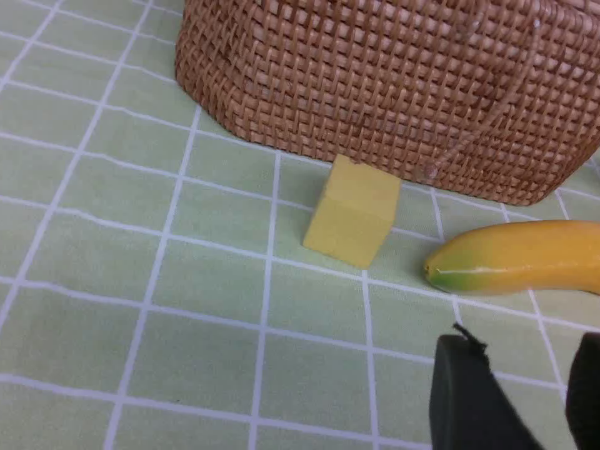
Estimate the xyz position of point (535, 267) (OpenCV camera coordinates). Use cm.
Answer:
(12.0, 2.2, 28.8)

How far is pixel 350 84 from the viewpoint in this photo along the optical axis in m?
0.300

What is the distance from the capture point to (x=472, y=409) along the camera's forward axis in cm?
8.8

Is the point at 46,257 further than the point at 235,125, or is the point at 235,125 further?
the point at 235,125

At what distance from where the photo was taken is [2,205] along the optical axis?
0.247 m

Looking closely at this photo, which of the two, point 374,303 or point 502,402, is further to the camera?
point 374,303

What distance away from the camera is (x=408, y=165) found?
1.109ft

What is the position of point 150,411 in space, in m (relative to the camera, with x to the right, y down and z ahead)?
(-0.053, 0.067, 0.202)

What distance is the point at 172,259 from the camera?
10.01 inches

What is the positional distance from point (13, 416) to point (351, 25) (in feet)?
0.721

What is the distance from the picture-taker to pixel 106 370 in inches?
8.18

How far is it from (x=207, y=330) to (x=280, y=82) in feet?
0.464

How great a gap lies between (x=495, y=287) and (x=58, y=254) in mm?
207

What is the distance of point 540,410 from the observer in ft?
0.839

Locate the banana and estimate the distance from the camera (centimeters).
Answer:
[558, 259], 29.5 centimeters

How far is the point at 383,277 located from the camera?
284 mm

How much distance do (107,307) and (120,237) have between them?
0.039 meters

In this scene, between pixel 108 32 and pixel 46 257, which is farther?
pixel 108 32
